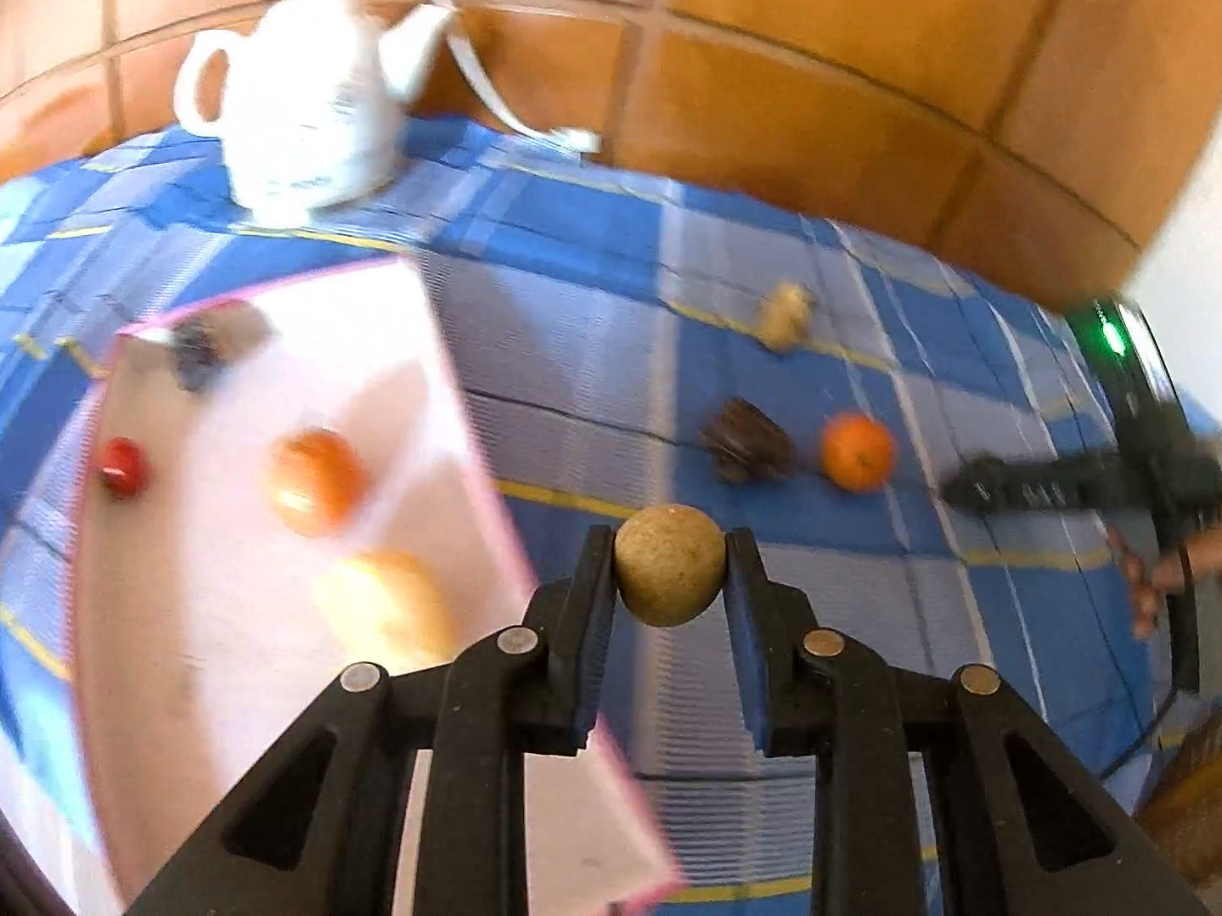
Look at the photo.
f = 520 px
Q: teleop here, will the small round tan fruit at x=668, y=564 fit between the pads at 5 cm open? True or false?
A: true
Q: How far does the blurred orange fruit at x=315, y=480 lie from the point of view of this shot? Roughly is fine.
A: 15 cm
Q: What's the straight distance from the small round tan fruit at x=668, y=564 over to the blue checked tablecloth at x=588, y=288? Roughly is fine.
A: 25 cm
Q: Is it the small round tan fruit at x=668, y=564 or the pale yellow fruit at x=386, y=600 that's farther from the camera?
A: the pale yellow fruit
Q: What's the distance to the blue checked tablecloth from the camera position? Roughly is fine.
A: 32 cm
